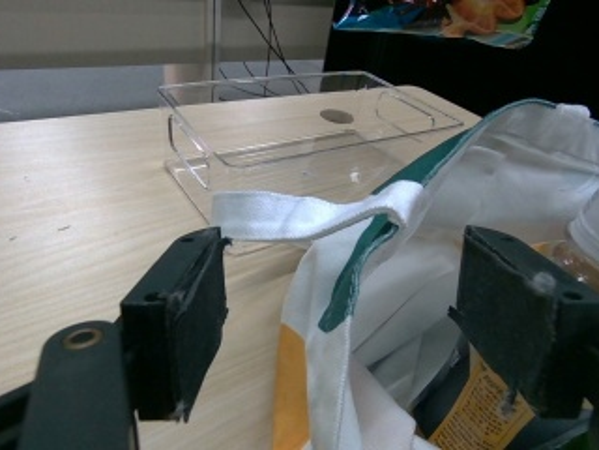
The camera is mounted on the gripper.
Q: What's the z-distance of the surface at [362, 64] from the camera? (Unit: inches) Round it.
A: I'd say 57 in.
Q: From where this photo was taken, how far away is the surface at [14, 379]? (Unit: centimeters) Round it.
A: I'd estimate 22 cm.
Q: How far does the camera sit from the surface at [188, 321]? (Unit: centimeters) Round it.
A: Looks like 7 cm.
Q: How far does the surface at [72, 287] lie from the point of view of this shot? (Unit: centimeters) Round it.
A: Close to 27 cm.
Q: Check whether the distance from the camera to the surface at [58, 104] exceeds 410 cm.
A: No.
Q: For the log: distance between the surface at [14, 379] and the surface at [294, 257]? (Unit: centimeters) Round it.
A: Roughly 19 cm in a straight line.
